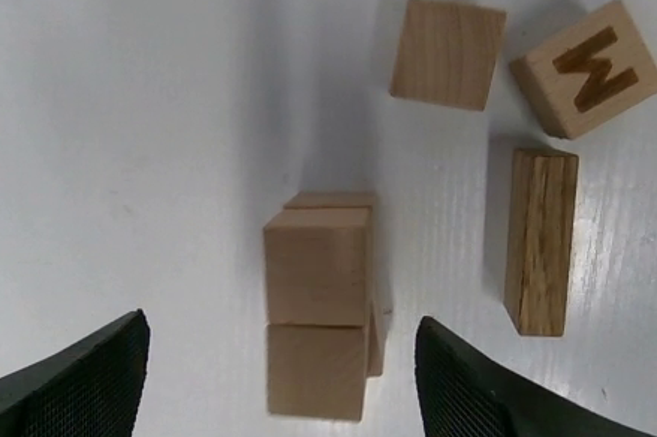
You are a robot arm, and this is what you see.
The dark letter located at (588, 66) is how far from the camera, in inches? around 7 in
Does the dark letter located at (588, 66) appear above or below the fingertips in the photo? above
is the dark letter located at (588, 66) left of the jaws no
